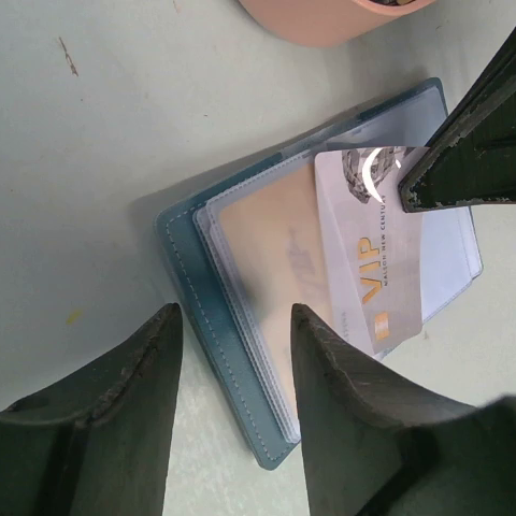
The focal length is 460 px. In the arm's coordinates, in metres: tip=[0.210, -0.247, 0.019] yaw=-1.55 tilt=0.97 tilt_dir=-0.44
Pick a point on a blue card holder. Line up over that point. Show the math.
Blue card holder: at (183, 263)
Where the gripper would land: (227, 312)
Gap right in the image ≈ -0.017 m
Gap up in the image ≈ 0.016 m
Image right, in the arm's axes = (cos(yaw), sin(yaw)) = (cos(-1.55), sin(-1.55)) = (0.021, -1.000)
Image up, in the arm's axes = (-sin(yaw), cos(yaw)) = (1.000, 0.021)
Move = gap right · image right + gap up · image up = -0.017 · (0.021, -1.000) + 0.016 · (1.000, 0.021) = (0.016, 0.017) m
Goal = tip + move = (0.210, -0.247) + (0.016, 0.017) = (0.226, -0.230) m
Length of the move = √(0.016² + 0.017²) = 0.023 m
Lined up before moving (within 0.02 m)? 0.023 ≥ 0.02, so no
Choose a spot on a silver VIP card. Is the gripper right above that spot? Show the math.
Silver VIP card: at (368, 270)
Where the gripper would land: (227, 312)
Gap right in the image ≈ 0.063 m
Gap up in the image ≈ 0.012 m
Image right, in the arm's axes = (cos(yaw), sin(yaw)) = (cos(-1.55), sin(-1.55)) = (0.021, -1.000)
Image up, in the arm's axes = (-sin(yaw), cos(yaw)) = (1.000, 0.021)
Move = gap right · image right + gap up · image up = 0.063 · (0.021, -1.000) + 0.012 · (1.000, 0.021) = (0.013, -0.063) m
Goal = tip + move = (0.210, -0.247) + (0.013, -0.063) = (0.223, -0.310) m
Length of the move = √(0.013² + (-0.063)²) = 0.064 m
Lined up (within 0.02 m)? 0.064 ≥ 0.02, so no
